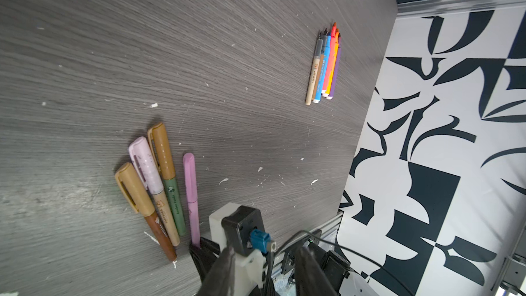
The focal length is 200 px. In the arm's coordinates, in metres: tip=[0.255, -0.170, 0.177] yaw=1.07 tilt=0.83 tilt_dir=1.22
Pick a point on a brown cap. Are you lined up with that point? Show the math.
Brown cap: pixel (129, 182)
Where the gripper would land, going straight down: (147, 164)
Offset right in the image: about -0.018 m
Offset up in the image: about -0.012 m
Image right, in the arm's axes = (cos(yaw), sin(yaw)) = (cos(1.07), sin(1.07)) = (0.480, 0.877)
Image up, in the arm's axes = (-sin(yaw), cos(yaw)) = (-0.877, 0.480)
Move = offset right * image right + offset up * image up = -0.018 * (0.480, 0.877) + (-0.012) * (-0.877, 0.480) = (0.002, -0.022) m
New position = tip + move = (0.255, -0.170) + (0.002, -0.022) = (0.257, -0.192) m
Distance to move = sqrt(0.002^2 + (-0.022)^2) = 0.022 m
Lined up (within 0.02 m)? 0.022 >= 0.02, so no
